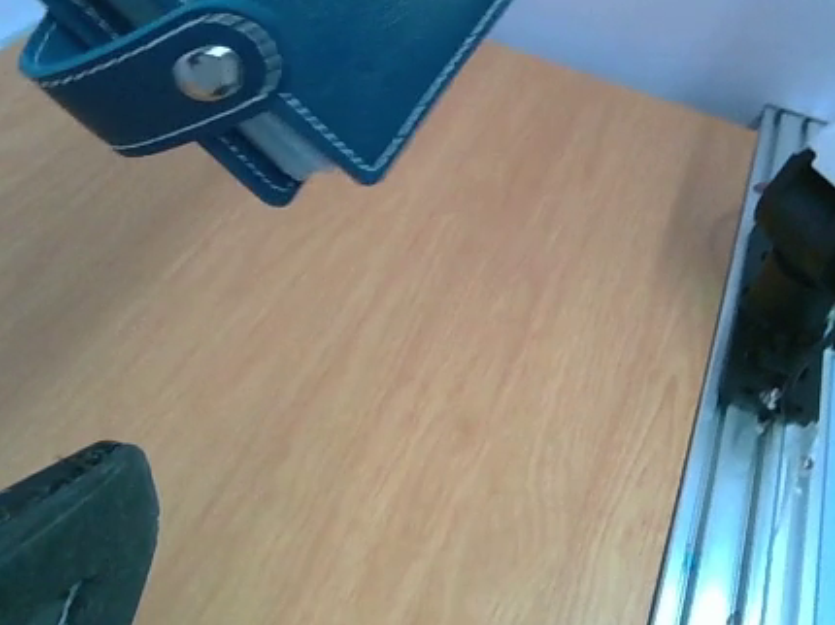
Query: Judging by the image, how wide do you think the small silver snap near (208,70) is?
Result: The real-world width of the small silver snap near (208,70) is close to 1.1 centimetres.
